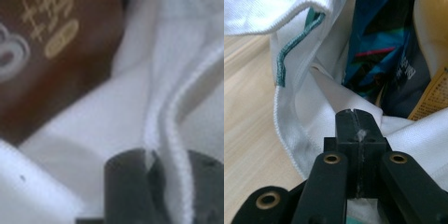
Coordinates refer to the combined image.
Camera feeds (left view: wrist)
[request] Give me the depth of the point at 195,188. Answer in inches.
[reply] It's 3.5 inches away.
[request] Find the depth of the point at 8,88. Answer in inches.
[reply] Somewhere near 5.6 inches.
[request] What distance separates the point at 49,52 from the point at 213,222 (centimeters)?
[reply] Around 8.2 centimeters, point to point.
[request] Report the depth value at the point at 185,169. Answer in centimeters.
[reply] The camera is 9.1 centimeters from the point at 185,169.
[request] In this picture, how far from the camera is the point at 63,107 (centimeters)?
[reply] That's 16.8 centimeters.
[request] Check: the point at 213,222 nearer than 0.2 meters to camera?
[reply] yes
